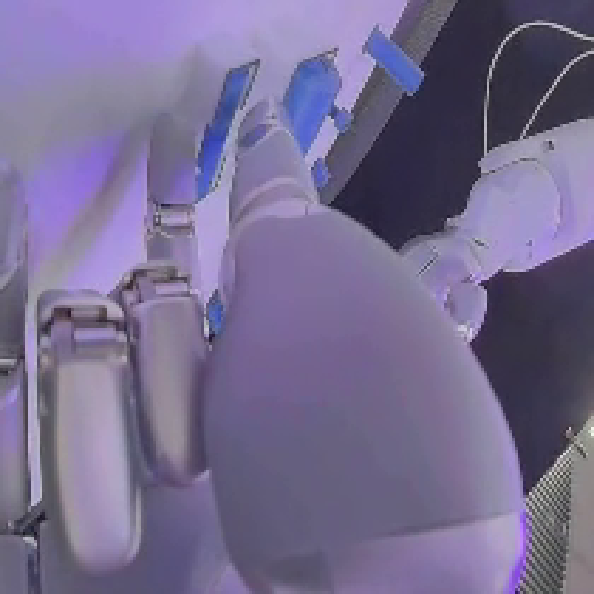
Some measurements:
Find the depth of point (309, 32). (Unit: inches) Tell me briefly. I'd say 6.3 inches.
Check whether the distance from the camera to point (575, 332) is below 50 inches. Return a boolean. true
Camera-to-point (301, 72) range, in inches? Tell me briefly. Depth: 5.1 inches.
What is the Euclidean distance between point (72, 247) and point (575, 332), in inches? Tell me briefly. ~48.2 inches
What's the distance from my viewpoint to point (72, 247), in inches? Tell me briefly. The depth is 4.4 inches.
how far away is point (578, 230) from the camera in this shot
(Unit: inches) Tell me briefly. That's 14.3 inches.
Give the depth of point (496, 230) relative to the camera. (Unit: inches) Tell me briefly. Its depth is about 14.2 inches.
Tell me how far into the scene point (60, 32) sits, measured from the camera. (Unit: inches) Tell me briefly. Maybe 2.4 inches.
